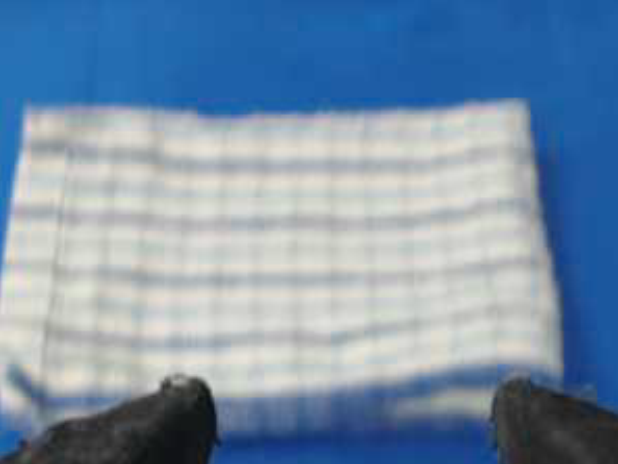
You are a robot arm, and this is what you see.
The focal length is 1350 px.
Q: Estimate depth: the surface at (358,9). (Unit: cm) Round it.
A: 57 cm.
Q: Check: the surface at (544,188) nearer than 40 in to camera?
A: Yes.
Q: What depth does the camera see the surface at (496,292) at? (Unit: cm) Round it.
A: 44 cm.
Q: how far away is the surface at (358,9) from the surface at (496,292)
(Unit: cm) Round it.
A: 17 cm.
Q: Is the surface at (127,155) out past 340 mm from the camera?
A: Yes.
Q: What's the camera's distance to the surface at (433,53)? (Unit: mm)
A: 547 mm.
